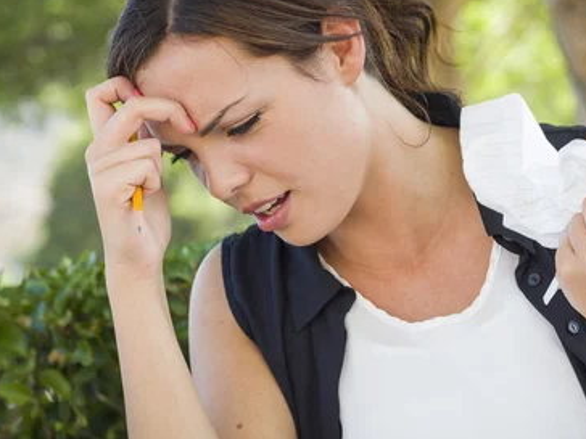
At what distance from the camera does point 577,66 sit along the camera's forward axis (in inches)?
209

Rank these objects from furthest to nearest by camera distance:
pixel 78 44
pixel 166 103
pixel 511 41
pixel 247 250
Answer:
pixel 511 41, pixel 78 44, pixel 247 250, pixel 166 103

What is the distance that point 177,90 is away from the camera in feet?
6.40

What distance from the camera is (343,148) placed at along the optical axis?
79.8 inches

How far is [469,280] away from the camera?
2.14m

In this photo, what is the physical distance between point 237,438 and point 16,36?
25.0 ft

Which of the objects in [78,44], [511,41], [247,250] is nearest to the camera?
[247,250]

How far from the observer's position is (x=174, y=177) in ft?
66.7

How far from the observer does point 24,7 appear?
27.6 feet

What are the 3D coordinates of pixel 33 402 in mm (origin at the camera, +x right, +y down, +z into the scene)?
(-579, 409, 2491)

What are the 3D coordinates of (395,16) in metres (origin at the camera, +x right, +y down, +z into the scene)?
(0.22, -0.45, 2.40)

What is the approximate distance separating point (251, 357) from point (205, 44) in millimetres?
641

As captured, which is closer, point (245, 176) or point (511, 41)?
point (245, 176)

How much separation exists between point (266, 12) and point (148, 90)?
0.85 feet

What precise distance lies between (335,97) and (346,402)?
0.59 m

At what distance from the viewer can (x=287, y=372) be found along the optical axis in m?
2.17

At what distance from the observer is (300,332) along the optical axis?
7.19 ft

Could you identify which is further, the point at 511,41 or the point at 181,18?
the point at 511,41

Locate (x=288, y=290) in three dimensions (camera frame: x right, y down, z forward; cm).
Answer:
(-1, 14, 225)

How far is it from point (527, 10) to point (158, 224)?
1210 cm

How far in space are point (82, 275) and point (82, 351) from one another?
0.25m

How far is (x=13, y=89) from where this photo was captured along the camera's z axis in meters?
10.0

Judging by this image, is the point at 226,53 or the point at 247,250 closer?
the point at 226,53
